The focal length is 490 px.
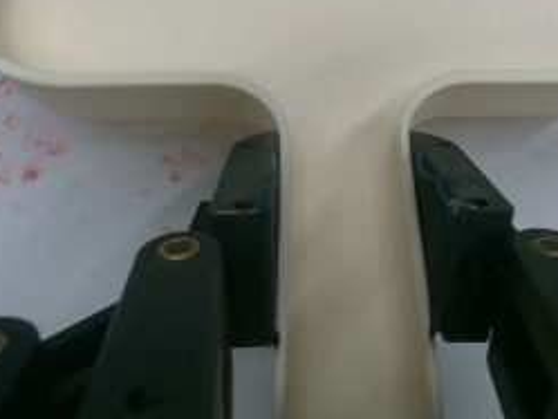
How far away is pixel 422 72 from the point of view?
0.121 metres

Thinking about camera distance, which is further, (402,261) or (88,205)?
(88,205)

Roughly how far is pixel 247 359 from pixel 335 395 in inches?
0.98

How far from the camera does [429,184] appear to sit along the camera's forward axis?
0.268ft

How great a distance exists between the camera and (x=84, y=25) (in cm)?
12.7

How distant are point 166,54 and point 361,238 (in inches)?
2.68

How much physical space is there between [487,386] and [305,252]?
2.17 inches

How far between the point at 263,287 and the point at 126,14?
0.089 meters

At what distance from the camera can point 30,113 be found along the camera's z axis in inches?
5.45

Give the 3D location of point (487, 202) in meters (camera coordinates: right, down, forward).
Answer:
(0.032, -0.001, 0.072)

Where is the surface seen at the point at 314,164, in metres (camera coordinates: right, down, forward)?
(0.009, -0.011, 0.114)

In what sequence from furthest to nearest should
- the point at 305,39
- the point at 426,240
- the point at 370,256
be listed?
the point at 305,39 → the point at 370,256 → the point at 426,240

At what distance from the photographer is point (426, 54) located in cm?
12.2

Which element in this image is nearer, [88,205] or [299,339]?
[299,339]

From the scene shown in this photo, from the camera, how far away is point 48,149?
13.6 centimetres

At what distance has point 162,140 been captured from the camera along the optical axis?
13.4cm

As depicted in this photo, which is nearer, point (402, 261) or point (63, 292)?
point (402, 261)

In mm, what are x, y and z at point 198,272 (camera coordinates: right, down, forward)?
(-10, 8, 65)

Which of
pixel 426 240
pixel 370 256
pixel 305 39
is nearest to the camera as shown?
pixel 426 240

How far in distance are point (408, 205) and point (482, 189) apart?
0.017m

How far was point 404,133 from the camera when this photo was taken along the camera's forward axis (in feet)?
0.319

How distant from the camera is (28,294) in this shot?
12.9 cm

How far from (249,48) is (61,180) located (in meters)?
0.061
